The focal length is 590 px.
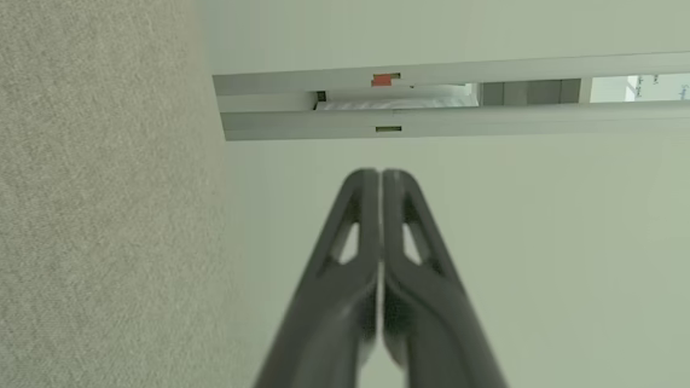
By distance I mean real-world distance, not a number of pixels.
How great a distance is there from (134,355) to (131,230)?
0.062 m

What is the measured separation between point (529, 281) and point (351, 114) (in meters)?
0.382

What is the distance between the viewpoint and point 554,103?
2.492ft

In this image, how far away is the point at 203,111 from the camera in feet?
1.347

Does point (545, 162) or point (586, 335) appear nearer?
point (545, 162)

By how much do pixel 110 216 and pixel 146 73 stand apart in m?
0.085

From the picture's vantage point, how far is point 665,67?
2.285 feet

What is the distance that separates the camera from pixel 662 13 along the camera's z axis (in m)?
0.664

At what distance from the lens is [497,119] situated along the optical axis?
0.759 metres

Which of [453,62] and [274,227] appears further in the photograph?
[274,227]

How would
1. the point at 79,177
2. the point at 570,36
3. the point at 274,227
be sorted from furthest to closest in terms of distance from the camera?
1. the point at 274,227
2. the point at 570,36
3. the point at 79,177

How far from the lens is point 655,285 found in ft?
2.903

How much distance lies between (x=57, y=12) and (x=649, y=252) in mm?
849

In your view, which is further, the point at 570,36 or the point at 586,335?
the point at 586,335

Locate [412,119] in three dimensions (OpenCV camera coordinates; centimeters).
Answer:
(9.0, -10.0, 77.2)

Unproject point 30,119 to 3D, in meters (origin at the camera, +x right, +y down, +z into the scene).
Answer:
(-0.118, -0.028, 0.221)

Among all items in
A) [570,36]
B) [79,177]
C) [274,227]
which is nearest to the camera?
[79,177]

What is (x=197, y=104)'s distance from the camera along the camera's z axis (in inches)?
15.71

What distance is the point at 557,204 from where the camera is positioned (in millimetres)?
819

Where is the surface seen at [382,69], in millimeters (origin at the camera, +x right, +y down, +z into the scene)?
(48, -159, 738)

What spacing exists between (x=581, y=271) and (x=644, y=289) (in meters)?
0.105

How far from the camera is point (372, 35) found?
2.341 feet

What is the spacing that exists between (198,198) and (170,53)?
0.315 feet
